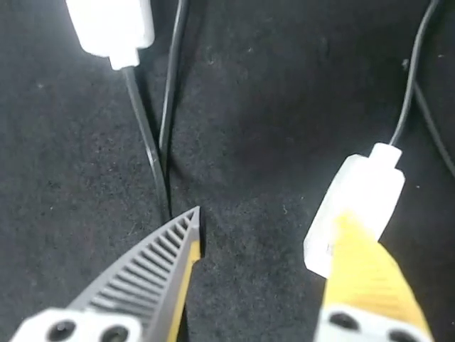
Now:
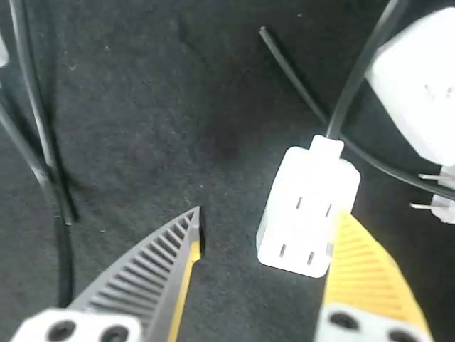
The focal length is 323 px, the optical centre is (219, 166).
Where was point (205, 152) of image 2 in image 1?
[317, 165]
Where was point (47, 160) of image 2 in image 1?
[160, 143]
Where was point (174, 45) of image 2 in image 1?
[315, 59]
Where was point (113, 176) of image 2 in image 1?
[218, 171]
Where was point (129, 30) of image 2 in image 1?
[275, 38]
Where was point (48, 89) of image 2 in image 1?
[181, 77]
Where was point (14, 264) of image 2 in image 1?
[92, 239]
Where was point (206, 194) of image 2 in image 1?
[306, 207]
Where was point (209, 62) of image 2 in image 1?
[344, 80]
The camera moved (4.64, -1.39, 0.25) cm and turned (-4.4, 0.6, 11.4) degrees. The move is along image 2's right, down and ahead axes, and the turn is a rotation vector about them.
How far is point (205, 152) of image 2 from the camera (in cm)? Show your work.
Match in image 1: (317, 165)
Lens distortion: small
Without the rotation = (317, 165) rotated by (4.4, -0.6, -11.4) degrees = (309, 121)
Disparity in x = 309 − 205 = 104 px
Pixels from centre = 309 − 219 = 90 px
Depth = (focal length × move right − pixels from centre × move ahead) ÷ disparity = (323 × 4.64 − 90 × 0.25) ÷ 104 = (1498.72 − 22.5) ÷ 104 = 1476.22 ÷ 104 = 14.2 cm
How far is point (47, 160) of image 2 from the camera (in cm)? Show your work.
Match in image 1: (160, 143)
Lens distortion: small
Without the rotation = (160, 143) rotated by (4.4, -0.6, -11.4) degrees = (150, 131)
Disparity in x = 150 − 47 = 103 px
Pixels from centre = 150 − 219 = -69 px
Depth = (focal length × move right − pixels from centre × move ahead) ÷ disparity = (323 × 4.64 − (-69) × 0.25) ÷ 103 = (1498.72 − (-17.25)) ÷ 103 = 1515.97 ÷ 103 = 14.7 cm
